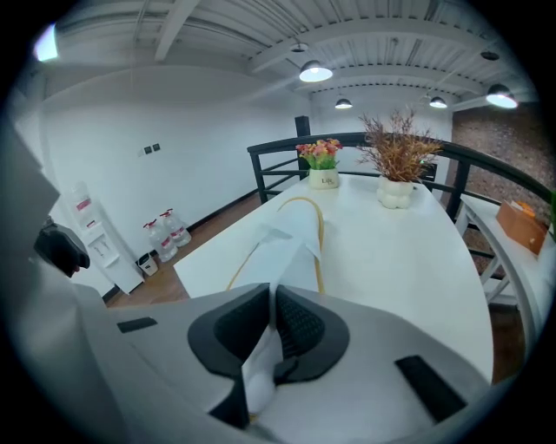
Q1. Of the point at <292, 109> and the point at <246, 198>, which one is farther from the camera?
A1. the point at <292, 109>

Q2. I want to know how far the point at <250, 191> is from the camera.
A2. 3.15 m

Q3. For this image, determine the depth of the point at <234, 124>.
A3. 2.33 m

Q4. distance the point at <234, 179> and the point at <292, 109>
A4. 3.45 m

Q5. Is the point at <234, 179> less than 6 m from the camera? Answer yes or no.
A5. yes

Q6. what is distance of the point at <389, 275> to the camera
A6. 0.17 m

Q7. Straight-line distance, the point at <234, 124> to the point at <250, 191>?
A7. 1.55 m

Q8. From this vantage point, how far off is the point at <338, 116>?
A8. 4.68 m

